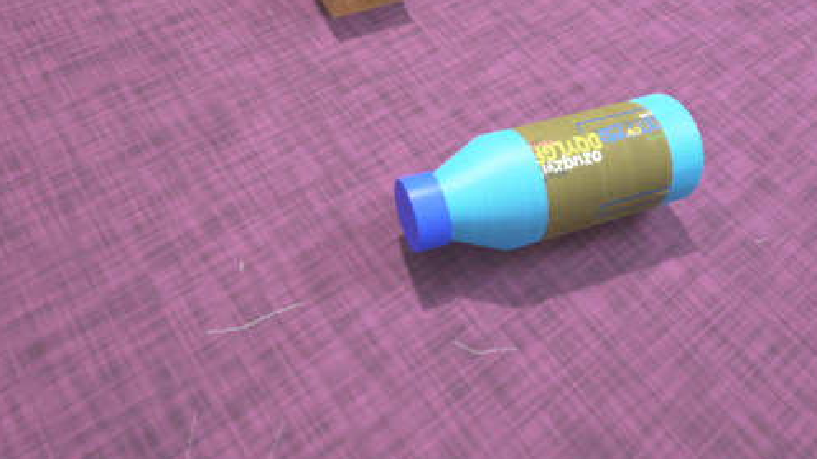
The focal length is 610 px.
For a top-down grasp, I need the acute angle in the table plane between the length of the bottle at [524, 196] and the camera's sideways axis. 19 deg.
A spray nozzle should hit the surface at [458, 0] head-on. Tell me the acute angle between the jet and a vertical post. 0 deg.
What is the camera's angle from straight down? 29 deg.
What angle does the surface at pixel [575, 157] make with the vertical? 76 deg.
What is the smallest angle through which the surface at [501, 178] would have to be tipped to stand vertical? 62 deg.
